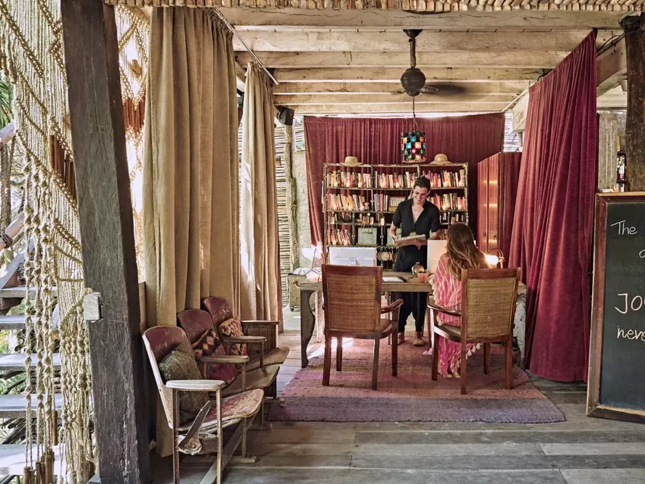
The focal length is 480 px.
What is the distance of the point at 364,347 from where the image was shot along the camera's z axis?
5.22 meters

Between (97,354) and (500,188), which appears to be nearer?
(97,354)

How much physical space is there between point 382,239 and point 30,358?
19.4 ft

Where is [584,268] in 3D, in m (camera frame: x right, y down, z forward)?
(2.14, 0.22, 3.79)

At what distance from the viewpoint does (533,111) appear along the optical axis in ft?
16.5

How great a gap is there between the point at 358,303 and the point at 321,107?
14.2 ft

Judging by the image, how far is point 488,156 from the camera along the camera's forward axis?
7.41m

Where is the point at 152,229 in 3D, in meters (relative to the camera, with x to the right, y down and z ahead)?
(-0.99, -0.07, 2.90)

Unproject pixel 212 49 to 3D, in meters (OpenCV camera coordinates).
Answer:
(-0.82, -1.45, 3.70)

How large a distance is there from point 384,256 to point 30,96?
19.5 ft

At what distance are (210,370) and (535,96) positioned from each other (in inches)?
170

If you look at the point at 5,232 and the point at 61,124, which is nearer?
the point at 61,124

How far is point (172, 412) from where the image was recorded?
2.36 m

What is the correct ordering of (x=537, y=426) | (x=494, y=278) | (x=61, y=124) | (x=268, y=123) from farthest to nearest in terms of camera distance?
(x=268, y=123) > (x=494, y=278) > (x=537, y=426) > (x=61, y=124)

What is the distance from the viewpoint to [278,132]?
330 inches

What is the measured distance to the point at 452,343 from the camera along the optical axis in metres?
4.15

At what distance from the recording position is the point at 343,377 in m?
4.18

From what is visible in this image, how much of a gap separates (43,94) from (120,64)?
67cm

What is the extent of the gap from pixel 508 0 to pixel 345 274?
2254 millimetres

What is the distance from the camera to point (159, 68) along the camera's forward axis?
3.02 m

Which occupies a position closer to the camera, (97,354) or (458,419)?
(97,354)

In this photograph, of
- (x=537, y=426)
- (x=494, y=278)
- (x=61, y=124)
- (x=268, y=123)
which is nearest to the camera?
(x=61, y=124)

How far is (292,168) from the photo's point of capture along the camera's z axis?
27.6 feet
